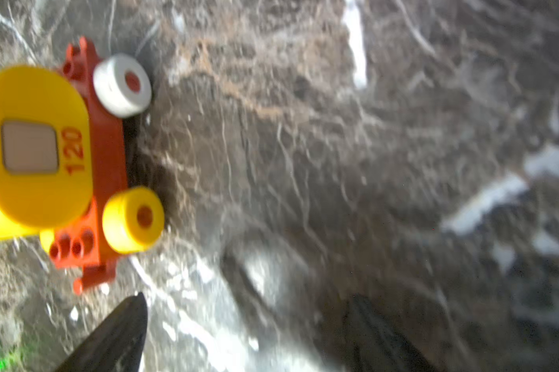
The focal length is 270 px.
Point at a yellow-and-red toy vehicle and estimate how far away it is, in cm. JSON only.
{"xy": [30, 153], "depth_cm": 10.0}
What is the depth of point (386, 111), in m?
0.098
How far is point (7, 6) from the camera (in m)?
0.227
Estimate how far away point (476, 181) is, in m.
0.085
